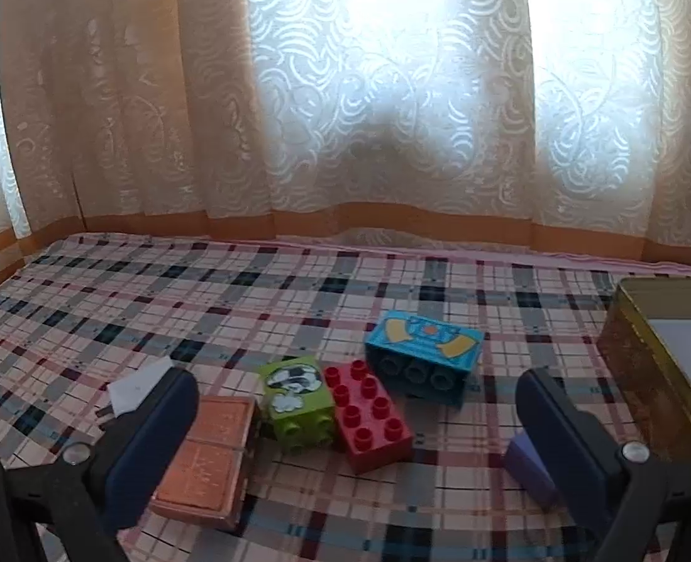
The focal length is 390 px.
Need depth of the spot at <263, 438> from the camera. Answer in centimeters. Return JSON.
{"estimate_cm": 19.4}
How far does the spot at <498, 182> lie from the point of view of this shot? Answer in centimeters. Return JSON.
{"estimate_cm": 33.8}
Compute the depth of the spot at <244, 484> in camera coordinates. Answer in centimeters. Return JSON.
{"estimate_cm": 15.8}
